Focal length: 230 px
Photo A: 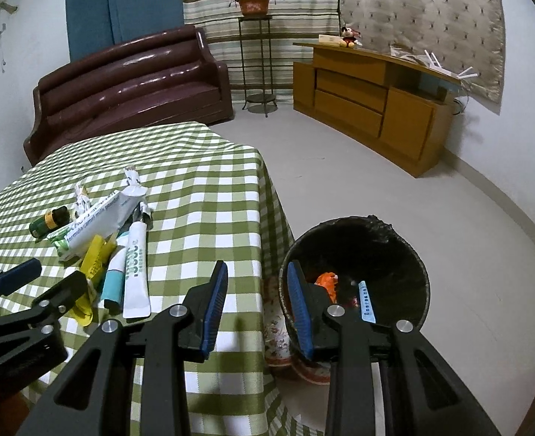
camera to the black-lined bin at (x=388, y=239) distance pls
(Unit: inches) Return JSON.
{"value_in": 12.2}
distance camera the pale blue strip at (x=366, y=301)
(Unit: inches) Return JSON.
{"value_in": 12.4}
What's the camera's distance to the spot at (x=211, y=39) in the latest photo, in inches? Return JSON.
{"value_in": 66.1}
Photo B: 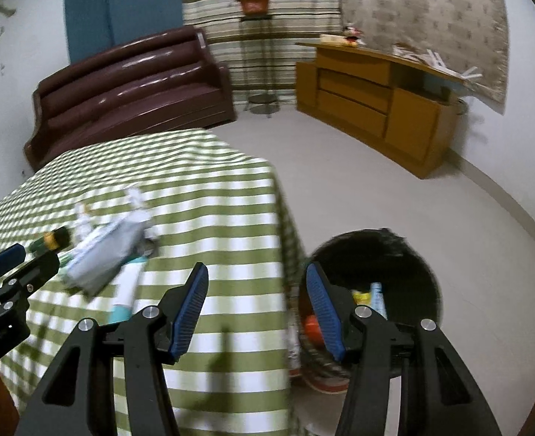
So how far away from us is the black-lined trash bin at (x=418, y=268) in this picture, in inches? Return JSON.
{"value_in": 10.9}
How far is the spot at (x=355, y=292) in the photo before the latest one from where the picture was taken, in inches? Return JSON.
{"value_in": 13.4}
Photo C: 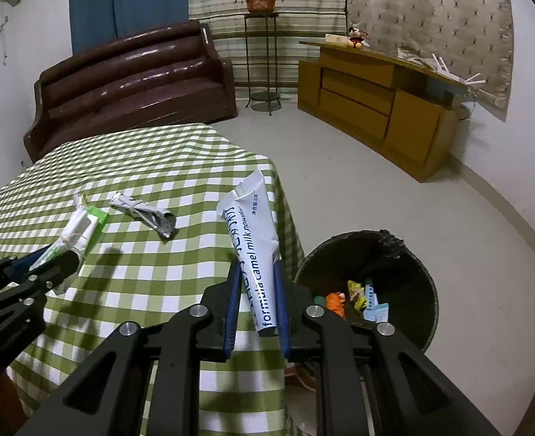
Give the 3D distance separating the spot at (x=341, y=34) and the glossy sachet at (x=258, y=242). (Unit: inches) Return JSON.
{"value_in": 90.3}
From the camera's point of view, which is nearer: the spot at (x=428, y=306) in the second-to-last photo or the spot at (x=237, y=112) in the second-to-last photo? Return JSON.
{"value": "spot at (x=428, y=306) in the second-to-last photo"}
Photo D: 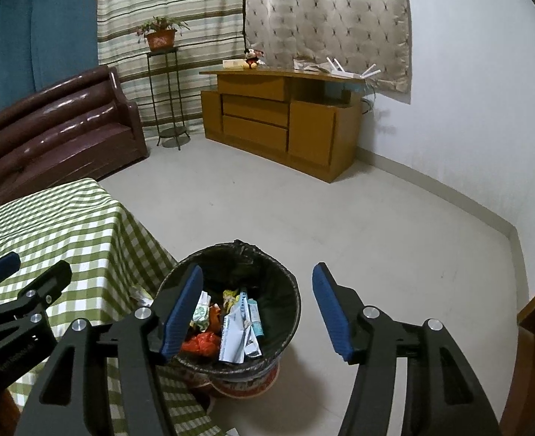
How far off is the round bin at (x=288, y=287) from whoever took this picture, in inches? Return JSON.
{"value_in": 12.8}
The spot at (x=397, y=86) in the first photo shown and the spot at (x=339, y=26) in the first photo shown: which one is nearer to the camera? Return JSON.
{"value": "spot at (x=397, y=86) in the first photo shown"}
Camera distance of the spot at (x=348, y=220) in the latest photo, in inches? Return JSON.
{"value_in": 45.0}
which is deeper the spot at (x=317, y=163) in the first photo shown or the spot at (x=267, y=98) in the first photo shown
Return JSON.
{"value": "spot at (x=267, y=98) in the first photo shown"}
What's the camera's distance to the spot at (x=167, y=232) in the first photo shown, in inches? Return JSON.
{"value_in": 7.5}
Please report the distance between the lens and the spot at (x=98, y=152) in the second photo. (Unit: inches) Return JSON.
{"value_in": 16.0}
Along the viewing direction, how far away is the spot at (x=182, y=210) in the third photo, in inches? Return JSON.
{"value_in": 8.4}
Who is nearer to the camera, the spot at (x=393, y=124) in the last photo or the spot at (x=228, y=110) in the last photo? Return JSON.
{"value": "spot at (x=393, y=124) in the last photo"}
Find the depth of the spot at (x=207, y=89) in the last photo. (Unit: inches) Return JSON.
{"value_in": 73.4}
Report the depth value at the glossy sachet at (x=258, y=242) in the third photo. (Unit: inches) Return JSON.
{"value_in": 4.7}
